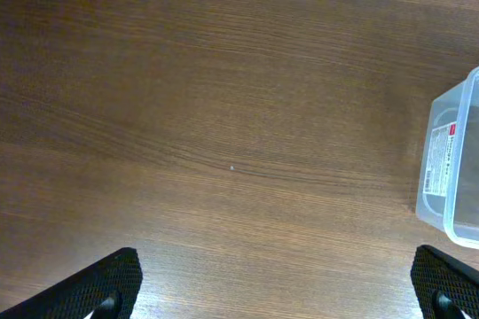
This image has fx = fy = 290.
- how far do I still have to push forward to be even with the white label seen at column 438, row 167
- about 0.215 meters
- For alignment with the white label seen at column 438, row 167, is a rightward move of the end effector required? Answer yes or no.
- yes
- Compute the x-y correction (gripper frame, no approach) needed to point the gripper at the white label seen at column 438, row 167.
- right by 0.179 meters / down by 0.076 meters
